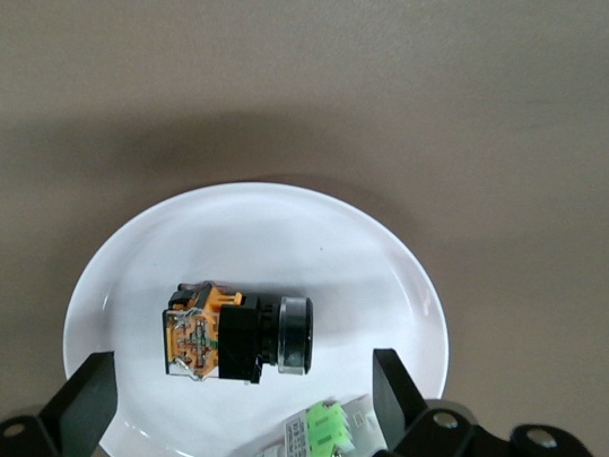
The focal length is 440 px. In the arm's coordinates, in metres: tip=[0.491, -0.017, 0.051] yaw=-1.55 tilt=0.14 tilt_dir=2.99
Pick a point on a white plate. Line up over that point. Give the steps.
White plate: at (253, 236)
Spot straight below the gripper: (249, 315)
Error right in the image ~ 0.002 m
Error up in the image ~ 0.029 m
Image right, in the arm's axes = (cos(yaw), sin(yaw)) = (cos(-1.55), sin(-1.55)) = (0.021, -1.000)
Image up, in the arm's axes = (-sin(yaw), cos(yaw)) = (1.000, 0.021)
Move = error right * image right + error up * image up = 0.002 * (0.021, -1.000) + 0.029 * (1.000, 0.021) = (0.029, -0.001) m
New position = tip + move = (0.491, -0.017) + (0.029, -0.001) = (0.520, -0.018) m
Distance to move = sqrt(0.029**2 + (-0.001)**2) = 0.029 m
Lined up to begin with (within 0.02 m)? 0.029 >= 0.02, so no
